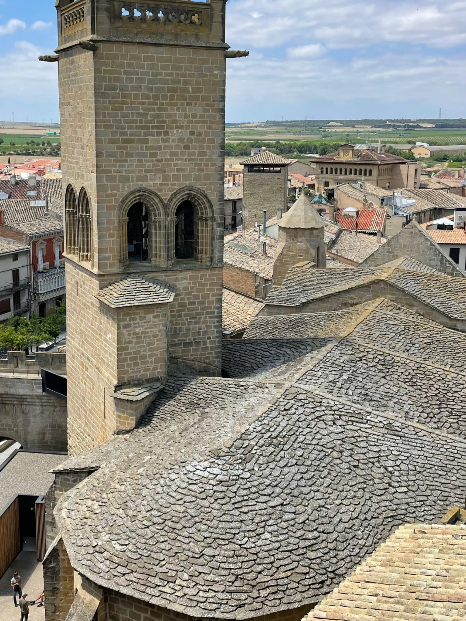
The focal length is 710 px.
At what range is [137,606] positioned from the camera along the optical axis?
467 inches

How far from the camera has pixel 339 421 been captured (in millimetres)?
14249

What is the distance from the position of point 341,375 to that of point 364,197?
63096 millimetres

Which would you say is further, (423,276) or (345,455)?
(423,276)

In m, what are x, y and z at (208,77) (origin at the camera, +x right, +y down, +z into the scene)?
(-0.62, -5.93, 17.66)

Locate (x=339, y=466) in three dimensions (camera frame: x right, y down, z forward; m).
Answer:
(1.94, 2.83, 13.13)

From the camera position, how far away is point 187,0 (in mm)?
17061

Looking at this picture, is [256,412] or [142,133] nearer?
[256,412]

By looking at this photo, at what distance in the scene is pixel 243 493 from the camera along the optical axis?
40.4ft

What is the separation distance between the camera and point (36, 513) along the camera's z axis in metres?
23.4

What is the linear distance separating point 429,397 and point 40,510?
13.5m

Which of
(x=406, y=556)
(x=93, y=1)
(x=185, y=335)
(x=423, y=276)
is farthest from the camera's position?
(x=423, y=276)

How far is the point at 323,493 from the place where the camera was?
494 inches

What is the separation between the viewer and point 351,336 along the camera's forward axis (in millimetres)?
18858

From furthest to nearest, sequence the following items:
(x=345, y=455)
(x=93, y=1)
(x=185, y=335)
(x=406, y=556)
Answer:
1. (x=185, y=335)
2. (x=93, y=1)
3. (x=345, y=455)
4. (x=406, y=556)

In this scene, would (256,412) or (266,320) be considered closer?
(256,412)

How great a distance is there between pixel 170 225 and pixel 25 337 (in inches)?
1037

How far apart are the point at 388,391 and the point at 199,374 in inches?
197

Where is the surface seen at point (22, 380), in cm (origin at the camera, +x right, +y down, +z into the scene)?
(-857, 284, 2861)

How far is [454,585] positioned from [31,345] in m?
36.5

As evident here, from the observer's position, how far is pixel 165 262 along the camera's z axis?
18.2 meters

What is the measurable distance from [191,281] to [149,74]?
538cm

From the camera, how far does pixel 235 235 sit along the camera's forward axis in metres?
56.5
